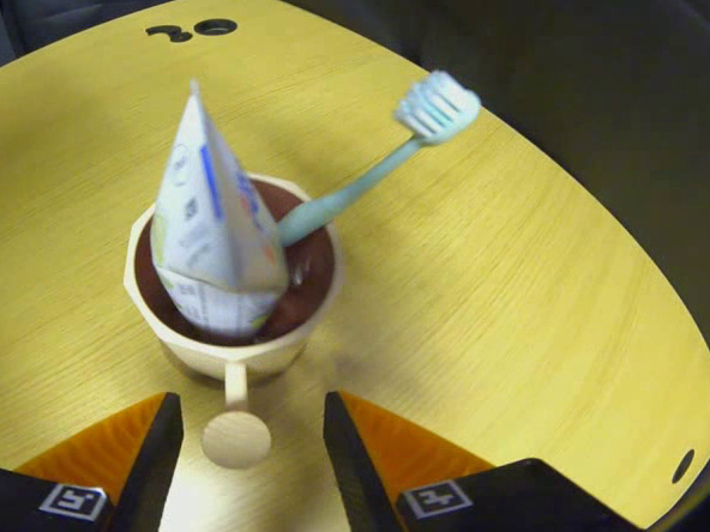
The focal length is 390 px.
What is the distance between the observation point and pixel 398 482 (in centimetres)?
8.6

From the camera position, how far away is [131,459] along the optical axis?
0.081 m

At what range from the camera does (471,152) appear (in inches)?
13.48

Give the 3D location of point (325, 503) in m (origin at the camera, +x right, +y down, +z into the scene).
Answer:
(-0.005, 0.166, 0.196)

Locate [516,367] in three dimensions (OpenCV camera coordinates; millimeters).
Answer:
(122, 84, 258)

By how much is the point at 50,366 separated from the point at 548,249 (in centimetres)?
39.7

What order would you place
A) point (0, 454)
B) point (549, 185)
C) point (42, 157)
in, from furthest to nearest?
point (549, 185) > point (42, 157) > point (0, 454)

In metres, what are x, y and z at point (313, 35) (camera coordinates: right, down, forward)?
(-0.033, -0.324, 0.403)

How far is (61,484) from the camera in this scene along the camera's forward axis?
0.183 ft

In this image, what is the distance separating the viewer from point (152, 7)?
0.404m

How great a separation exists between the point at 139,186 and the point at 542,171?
376 millimetres

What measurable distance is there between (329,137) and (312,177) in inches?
2.18

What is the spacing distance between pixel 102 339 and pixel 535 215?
1.191 feet

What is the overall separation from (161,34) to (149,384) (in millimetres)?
479

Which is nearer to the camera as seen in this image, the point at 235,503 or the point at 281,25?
the point at 235,503

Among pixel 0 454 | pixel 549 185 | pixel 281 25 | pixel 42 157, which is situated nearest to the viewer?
pixel 0 454

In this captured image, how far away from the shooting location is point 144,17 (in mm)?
389

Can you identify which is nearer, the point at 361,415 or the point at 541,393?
the point at 361,415

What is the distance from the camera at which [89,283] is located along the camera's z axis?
8.84 inches

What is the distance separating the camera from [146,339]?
0.219 m

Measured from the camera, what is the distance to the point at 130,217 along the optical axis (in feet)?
0.832

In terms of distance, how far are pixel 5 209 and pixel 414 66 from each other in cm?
46.0
